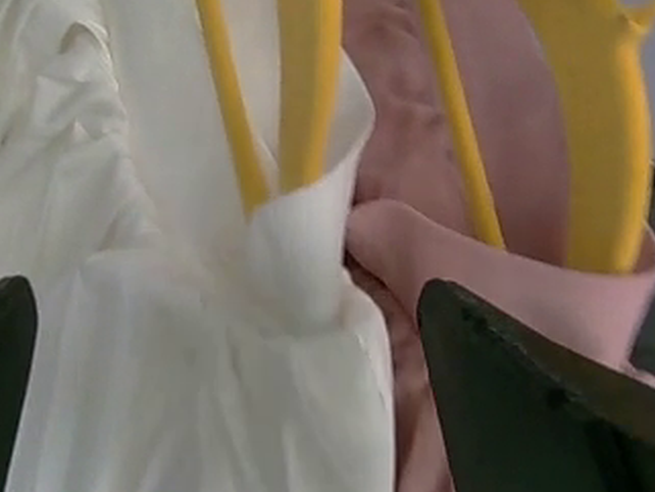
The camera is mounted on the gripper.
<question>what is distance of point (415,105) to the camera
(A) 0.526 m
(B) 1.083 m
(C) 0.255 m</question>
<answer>C</answer>
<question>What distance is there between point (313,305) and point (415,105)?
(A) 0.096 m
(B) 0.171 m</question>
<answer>A</answer>
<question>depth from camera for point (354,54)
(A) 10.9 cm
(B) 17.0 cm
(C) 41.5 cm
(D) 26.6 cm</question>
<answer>D</answer>
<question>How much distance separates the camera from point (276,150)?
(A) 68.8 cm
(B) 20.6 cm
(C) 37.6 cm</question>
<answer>B</answer>
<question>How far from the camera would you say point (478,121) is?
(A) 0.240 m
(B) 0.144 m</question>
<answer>A</answer>
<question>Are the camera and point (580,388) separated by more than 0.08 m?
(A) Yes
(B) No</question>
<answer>A</answer>
